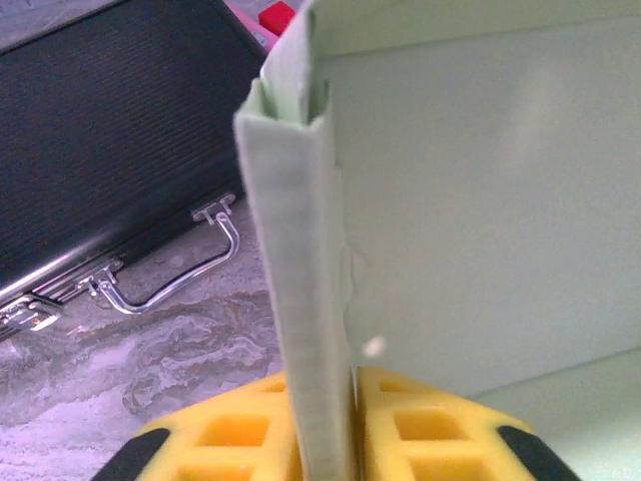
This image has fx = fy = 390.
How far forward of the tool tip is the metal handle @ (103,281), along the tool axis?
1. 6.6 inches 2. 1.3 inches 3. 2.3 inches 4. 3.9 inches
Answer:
1. 6.6 inches
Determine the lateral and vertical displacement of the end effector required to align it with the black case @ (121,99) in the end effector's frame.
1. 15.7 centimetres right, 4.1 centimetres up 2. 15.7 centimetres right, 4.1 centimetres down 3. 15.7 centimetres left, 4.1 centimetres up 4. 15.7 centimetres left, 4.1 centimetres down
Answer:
3. 15.7 centimetres left, 4.1 centimetres up
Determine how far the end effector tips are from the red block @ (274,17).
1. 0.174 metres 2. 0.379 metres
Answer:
2. 0.379 metres
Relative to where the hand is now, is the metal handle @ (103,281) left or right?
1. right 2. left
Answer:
2. left
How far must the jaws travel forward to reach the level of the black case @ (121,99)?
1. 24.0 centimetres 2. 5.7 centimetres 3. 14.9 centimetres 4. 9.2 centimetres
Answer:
1. 24.0 centimetres
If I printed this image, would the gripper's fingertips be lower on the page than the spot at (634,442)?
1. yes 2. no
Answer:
2. no
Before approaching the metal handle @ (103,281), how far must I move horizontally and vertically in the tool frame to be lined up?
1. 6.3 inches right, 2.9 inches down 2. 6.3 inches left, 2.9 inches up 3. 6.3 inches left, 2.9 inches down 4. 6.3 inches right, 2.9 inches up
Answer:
3. 6.3 inches left, 2.9 inches down
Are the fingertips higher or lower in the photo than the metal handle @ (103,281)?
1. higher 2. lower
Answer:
2. lower
